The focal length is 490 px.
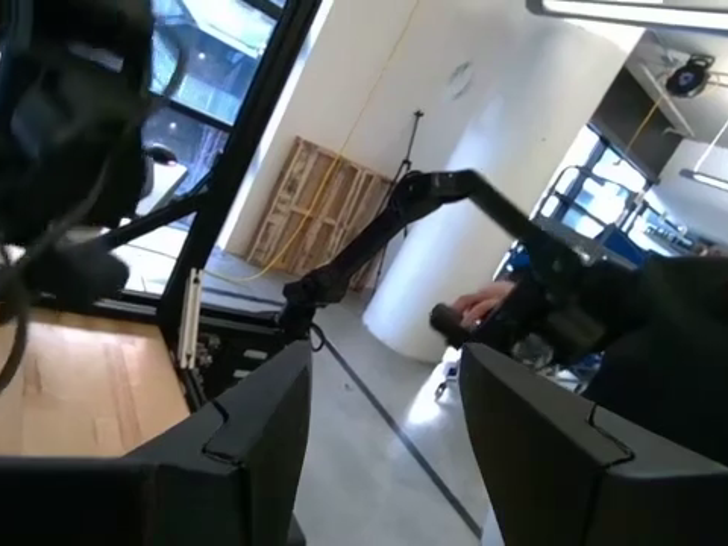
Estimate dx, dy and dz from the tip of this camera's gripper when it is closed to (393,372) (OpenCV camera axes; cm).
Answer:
(19.0, 65.2, 322.1)

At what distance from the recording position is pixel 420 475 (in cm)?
238.0

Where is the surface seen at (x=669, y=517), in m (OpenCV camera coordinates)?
(0.030, 0.024, 0.049)

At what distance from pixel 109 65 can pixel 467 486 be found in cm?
261.1

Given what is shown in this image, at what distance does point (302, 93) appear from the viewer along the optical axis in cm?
336.7

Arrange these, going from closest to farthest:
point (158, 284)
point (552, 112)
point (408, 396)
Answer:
point (158, 284) < point (408, 396) < point (552, 112)

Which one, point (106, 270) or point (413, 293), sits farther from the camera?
point (413, 293)

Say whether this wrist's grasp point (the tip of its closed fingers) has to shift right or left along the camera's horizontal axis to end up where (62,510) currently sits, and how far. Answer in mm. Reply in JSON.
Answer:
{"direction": "left", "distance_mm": 27}

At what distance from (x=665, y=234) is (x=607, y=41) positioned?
242.6 centimetres

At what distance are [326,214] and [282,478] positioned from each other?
12.492 feet

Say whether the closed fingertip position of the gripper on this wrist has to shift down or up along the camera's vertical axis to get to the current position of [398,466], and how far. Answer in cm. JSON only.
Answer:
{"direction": "down", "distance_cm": 91.3}

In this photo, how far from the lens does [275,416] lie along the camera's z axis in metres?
0.071

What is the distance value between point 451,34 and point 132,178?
140.03 inches

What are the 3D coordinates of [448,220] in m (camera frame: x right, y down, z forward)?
(0.576, -0.361, 3.439)

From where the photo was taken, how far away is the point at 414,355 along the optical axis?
3.691 metres

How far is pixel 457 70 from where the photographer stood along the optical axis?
138.22 inches

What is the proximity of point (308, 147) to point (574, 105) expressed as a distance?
6.014 feet

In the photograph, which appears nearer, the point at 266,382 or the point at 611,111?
the point at 266,382

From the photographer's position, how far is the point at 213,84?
3361 millimetres

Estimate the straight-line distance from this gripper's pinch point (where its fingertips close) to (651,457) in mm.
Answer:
57

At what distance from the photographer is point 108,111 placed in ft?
0.876

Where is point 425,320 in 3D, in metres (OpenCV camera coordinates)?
(0.441, 0.348, 3.601)

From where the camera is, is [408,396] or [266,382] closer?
[266,382]

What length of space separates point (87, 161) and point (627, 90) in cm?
549.9

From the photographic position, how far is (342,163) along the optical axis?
12.075ft

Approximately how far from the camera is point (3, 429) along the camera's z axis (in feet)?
1.523

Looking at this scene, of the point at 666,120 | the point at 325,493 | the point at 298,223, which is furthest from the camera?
the point at 666,120
